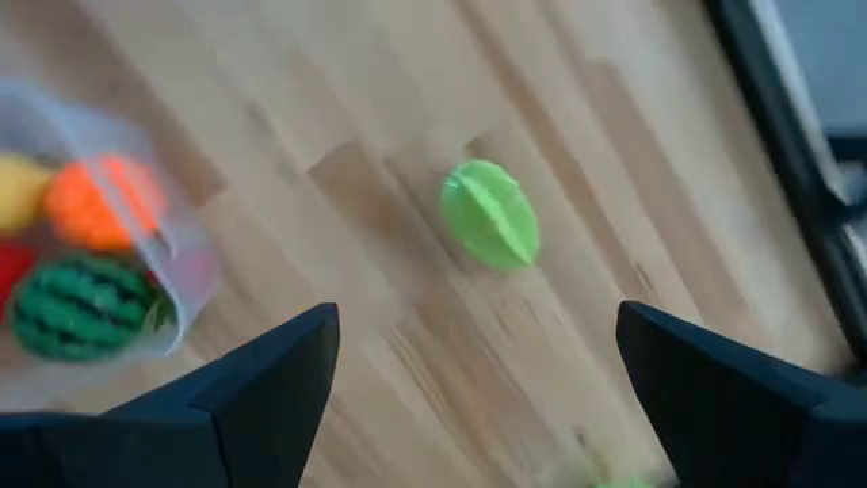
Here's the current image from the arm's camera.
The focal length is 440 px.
**Question:** To drag the yellow toy lemon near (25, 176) toward the centre of the photo, which way should it be pulled, left or right? Format: JSON
**Answer:** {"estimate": "right"}

**Question:** If the image gets a direction arrow showing which way the gripper must move to reach the yellow toy lemon, does it point right or left? Format: JSON
**Answer:** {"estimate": "left"}

